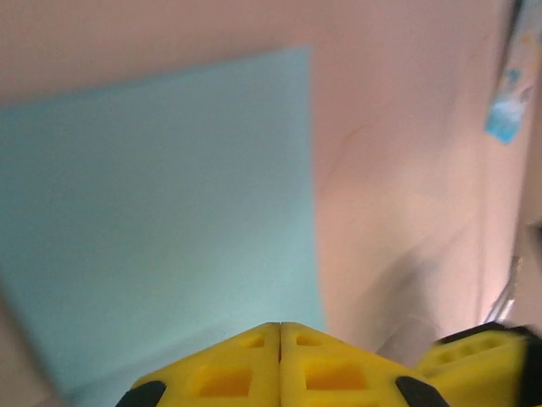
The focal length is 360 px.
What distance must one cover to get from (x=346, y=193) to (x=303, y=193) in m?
0.031

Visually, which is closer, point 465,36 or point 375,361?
point 375,361

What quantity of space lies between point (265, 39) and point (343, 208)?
8.2cm

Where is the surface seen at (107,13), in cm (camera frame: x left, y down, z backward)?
(3.7, -4.3, -8.1)

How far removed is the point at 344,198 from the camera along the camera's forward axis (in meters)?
0.165

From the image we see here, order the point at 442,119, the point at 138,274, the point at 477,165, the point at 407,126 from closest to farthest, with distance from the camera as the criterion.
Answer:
the point at 138,274
the point at 407,126
the point at 442,119
the point at 477,165

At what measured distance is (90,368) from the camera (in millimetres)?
93

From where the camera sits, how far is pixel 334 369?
0.071 meters

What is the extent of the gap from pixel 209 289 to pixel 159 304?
0.69 inches

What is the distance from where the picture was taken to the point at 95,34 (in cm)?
8.0

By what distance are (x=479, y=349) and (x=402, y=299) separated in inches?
2.32

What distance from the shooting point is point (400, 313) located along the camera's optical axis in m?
0.241

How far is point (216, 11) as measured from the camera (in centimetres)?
10.1

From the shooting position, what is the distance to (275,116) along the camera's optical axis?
12.5cm

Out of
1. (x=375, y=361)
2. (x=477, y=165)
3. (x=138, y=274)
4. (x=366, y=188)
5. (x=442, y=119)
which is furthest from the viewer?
(x=477, y=165)

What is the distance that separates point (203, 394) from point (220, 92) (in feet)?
0.260

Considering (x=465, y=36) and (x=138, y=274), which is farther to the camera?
(x=465, y=36)

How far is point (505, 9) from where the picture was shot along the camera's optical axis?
0.947ft

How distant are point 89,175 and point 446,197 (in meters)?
0.250

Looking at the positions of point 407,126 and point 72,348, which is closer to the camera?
point 72,348

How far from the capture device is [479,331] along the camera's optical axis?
7.61 inches

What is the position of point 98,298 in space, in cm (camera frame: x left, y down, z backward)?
(4.4, 2.4, -9.1)

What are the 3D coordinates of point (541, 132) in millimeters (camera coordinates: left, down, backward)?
(-380, -100, -501)
